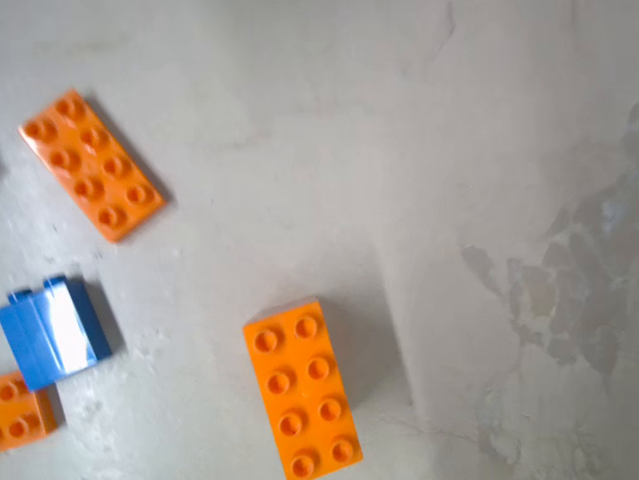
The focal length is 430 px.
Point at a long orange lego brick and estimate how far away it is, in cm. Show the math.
Position in the image: (66, 134)
Edge pixels: (64, 188), (119, 144)
Size in the image = sqrt((119 - 64)**2 + (188 - 144)**2) = 70 px
Real size ~ 3.2 cm
Depth = focal length * real size / size in the image = 430 * 3.2 / 70 = 19.7 cm
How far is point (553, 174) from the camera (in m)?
0.26
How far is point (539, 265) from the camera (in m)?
0.26
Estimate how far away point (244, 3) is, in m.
0.23
